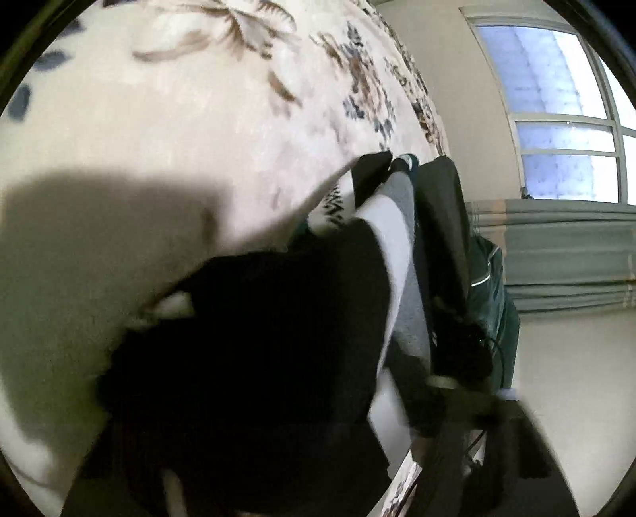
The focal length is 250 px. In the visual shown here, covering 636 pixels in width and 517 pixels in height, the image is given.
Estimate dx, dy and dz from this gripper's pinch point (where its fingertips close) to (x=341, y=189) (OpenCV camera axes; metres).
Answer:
(0.013, -0.080, 0.006)

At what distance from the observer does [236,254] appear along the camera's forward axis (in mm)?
91

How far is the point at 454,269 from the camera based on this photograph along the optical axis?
0.26m

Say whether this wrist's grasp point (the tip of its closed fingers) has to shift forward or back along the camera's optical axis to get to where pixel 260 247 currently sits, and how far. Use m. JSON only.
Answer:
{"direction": "back", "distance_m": 0.029}

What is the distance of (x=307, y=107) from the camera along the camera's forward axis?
13.1 centimetres

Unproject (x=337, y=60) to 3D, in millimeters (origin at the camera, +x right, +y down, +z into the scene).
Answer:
(16, -198, 170)

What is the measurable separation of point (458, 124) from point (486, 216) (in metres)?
0.56

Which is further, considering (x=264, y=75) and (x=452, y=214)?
(x=452, y=214)

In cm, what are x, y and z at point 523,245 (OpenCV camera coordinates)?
(125.0, -13.8, 110.6)

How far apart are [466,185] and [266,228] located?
1.50 m

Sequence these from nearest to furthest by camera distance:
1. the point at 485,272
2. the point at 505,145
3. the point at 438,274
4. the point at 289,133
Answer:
the point at 289,133 → the point at 438,274 → the point at 485,272 → the point at 505,145

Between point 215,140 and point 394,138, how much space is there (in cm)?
28.6

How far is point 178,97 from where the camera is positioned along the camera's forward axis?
0.208 ft

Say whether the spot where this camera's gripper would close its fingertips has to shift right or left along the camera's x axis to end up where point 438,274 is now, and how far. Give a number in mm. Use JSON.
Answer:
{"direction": "right", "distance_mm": 144}

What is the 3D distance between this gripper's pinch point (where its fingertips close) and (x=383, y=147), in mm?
220

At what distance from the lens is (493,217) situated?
112.3 centimetres

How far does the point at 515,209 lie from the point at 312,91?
1446mm

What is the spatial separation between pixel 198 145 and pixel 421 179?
0.25 meters

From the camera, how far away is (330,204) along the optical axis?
126 millimetres

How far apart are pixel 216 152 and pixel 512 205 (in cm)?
152.2

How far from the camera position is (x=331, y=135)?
15.3cm

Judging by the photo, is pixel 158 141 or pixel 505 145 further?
pixel 505 145

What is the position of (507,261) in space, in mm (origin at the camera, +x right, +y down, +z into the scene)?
(1191, -47, 1212)

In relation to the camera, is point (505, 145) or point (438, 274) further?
point (505, 145)

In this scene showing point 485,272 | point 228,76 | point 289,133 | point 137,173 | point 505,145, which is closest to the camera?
point 137,173

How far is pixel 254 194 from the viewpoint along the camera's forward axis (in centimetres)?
9.8

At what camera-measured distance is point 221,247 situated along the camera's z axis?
0.282 ft
